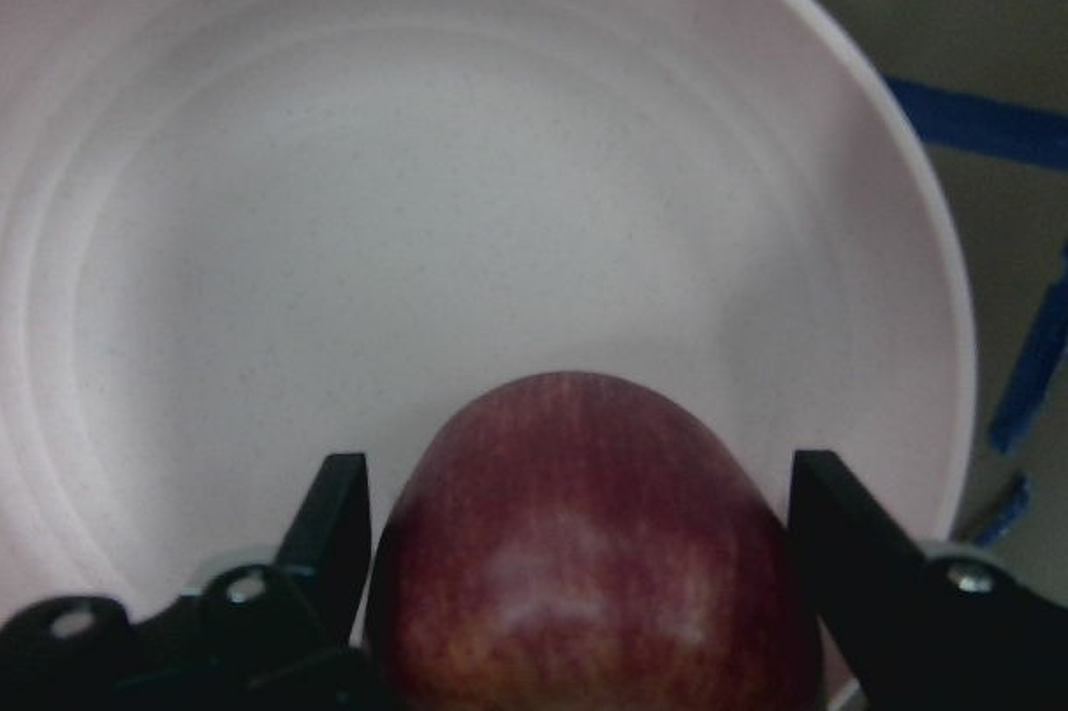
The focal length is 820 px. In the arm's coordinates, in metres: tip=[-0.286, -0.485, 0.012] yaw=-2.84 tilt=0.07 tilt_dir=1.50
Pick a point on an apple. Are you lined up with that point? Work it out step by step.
Apple: at (581, 553)
Spot straight below the gripper: (578, 485)
Offset right in the image ≈ 0.000 m
Offset up in the image ≈ 0.013 m (as if seen from straight overhead; perspective puts the point's pixel below the landing spot)
Image right, in the arm's axes = (cos(yaw), sin(yaw)) = (cos(-2.84), sin(-2.84)) = (-0.955, -0.297)
Image up, in the arm's axes = (-sin(yaw), cos(yaw)) = (0.297, -0.955)
Move = offset right * image right + offset up * image up = 0.000 * (-0.955, -0.297) + 0.013 * (0.297, -0.955) = (0.004, -0.012) m
New position = tip + move = (-0.286, -0.485) + (0.004, -0.012) = (-0.282, -0.497) m
Distance to move = sqrt(0.004^2 + (-0.012)^2) = 0.013 m
Lined up (within 0.02 m)? 0.013 < 0.02, so yes
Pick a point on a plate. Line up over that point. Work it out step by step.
Plate: at (326, 152)
Spot straight below the gripper: (578, 485)
Offset right in the image ≈ -0.046 m
Offset up in the image ≈ 0.063 m
Image right, in the arm's axes = (cos(yaw), sin(yaw)) = (cos(-2.84), sin(-2.84)) = (-0.955, -0.297)
Image up, in the arm's axes = (-sin(yaw), cos(yaw)) = (0.297, -0.955)
Move = offset right * image right + offset up * image up = -0.046 * (-0.955, -0.297) + 0.063 * (0.297, -0.955) = (0.063, -0.047) m
New position = tip + move = (-0.286, -0.485) + (0.063, -0.047) = (-0.223, -0.532) m
Distance to move = sqrt(0.063^2 + (-0.047)^2) = 0.079 m
Lined up before moving (within 0.02 m)? 0.079 >= 0.02, so no
